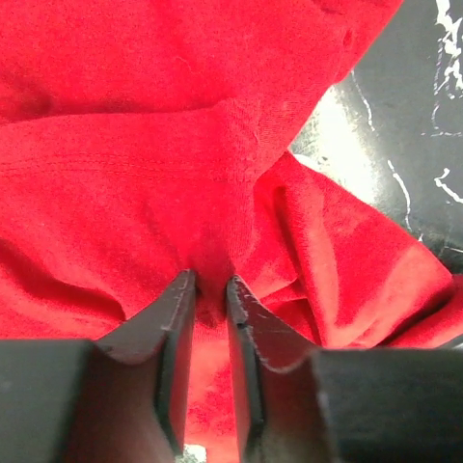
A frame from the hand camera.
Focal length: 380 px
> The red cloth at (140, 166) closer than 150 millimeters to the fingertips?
yes
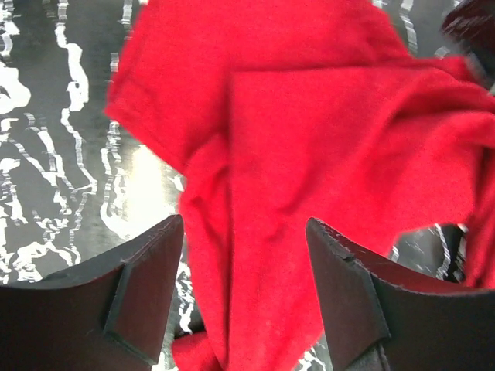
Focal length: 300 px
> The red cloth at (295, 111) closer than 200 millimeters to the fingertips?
yes
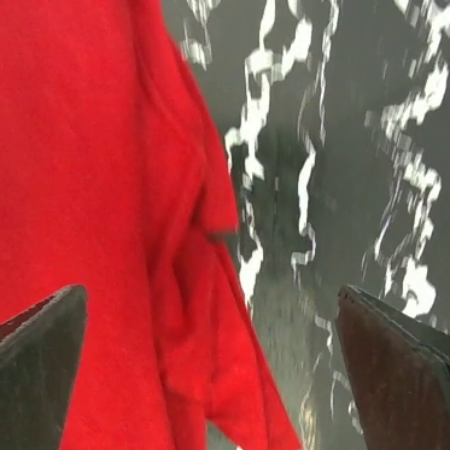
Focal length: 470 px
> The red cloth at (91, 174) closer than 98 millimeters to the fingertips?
no
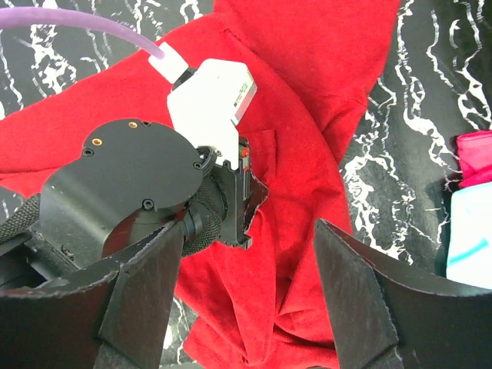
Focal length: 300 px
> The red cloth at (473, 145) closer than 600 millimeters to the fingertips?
yes
